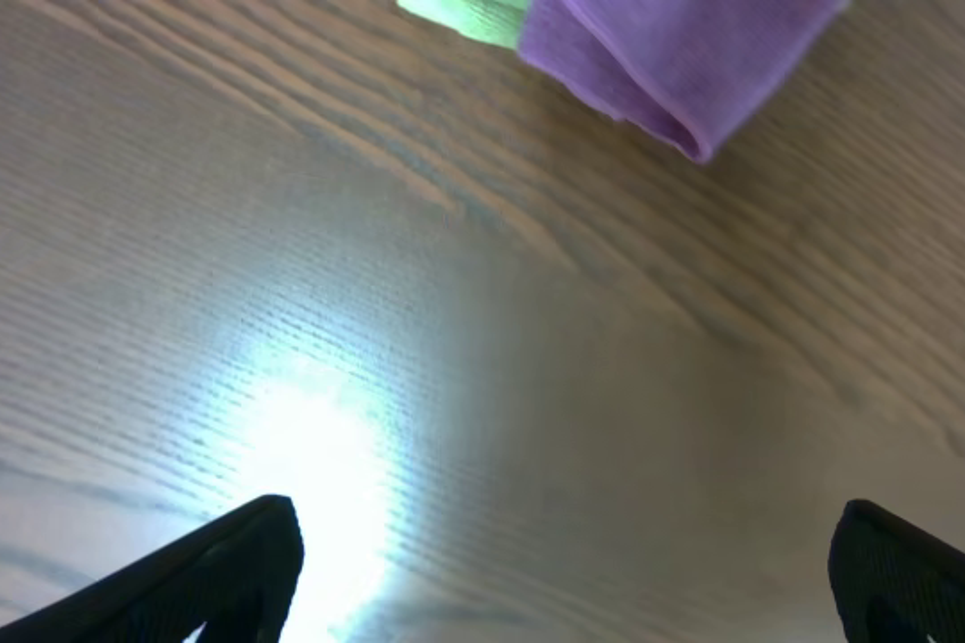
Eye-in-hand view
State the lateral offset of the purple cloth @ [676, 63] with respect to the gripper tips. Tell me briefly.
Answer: Around 4.2cm to the right.
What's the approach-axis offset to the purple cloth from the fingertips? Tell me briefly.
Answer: That'd be 15.4cm.
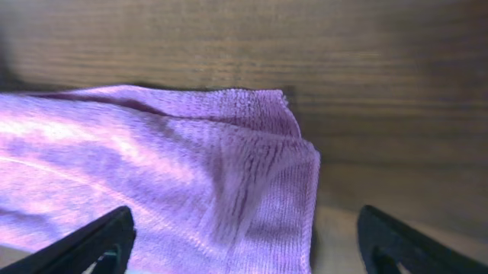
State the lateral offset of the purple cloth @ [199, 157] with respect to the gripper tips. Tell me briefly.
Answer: Around 2.6cm to the left.
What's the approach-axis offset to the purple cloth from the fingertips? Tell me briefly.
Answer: That'd be 6.1cm.
